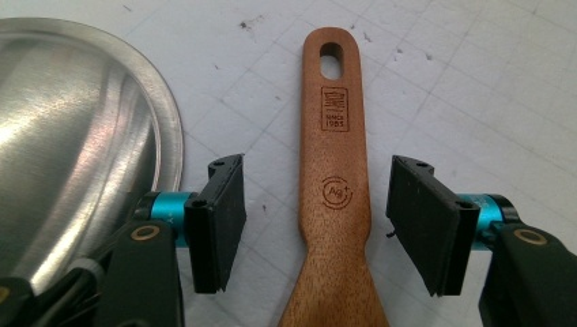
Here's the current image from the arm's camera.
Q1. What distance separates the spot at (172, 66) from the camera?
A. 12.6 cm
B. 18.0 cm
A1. A

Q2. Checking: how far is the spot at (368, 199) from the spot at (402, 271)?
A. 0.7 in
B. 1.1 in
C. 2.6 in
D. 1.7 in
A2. B

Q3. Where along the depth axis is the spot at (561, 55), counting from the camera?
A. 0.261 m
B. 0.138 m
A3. B

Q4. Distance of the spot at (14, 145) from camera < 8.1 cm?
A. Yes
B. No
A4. B

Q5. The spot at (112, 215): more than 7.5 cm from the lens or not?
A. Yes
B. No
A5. A

